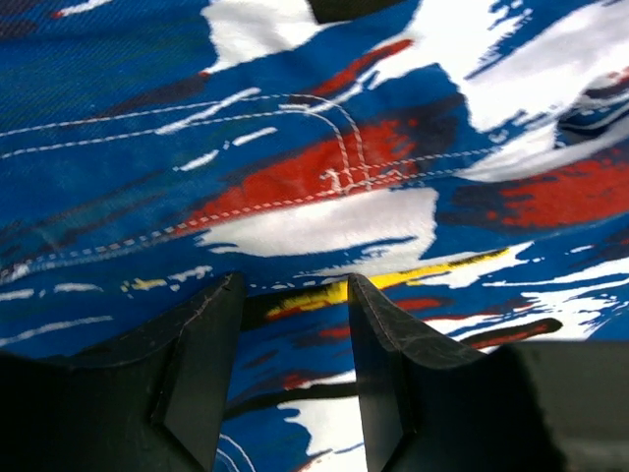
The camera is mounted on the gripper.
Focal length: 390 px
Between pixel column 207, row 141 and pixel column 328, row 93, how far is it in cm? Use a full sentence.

A straight line from pixel column 328, row 93 to pixel column 207, row 141 would be 4.4 centimetres long.

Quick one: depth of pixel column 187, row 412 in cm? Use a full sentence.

The distance between the lens and pixel column 187, row 412 is 8.7 centimetres.

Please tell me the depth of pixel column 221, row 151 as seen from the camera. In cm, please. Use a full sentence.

Pixel column 221, row 151 appears at a camera distance of 13.0 centimetres.

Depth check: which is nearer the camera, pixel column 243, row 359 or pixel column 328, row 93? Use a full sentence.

Depth-wise, of pixel column 243, row 359 and pixel column 328, row 93, the nearer is pixel column 328, row 93.

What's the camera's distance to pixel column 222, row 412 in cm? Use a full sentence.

The camera depth at pixel column 222, row 412 is 12.2 centimetres.

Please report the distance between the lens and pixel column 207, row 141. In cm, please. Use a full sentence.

Along the camera's viewing axis, pixel column 207, row 141 is 12.8 centimetres out.

